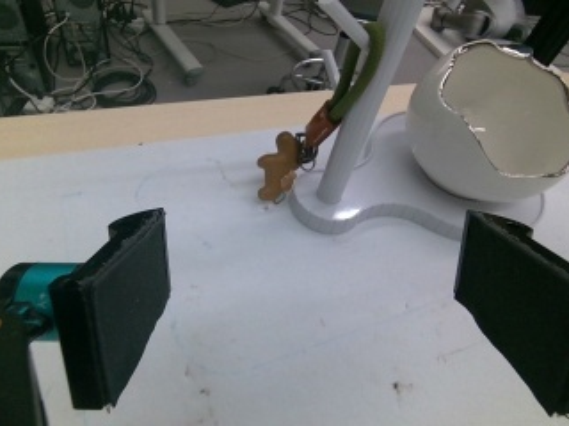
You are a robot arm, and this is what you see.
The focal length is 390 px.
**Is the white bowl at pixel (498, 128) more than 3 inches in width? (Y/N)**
Y

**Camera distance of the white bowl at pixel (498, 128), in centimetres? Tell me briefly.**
In camera coordinates, the white bowl at pixel (498, 128) has a depth of 35.0 centimetres.

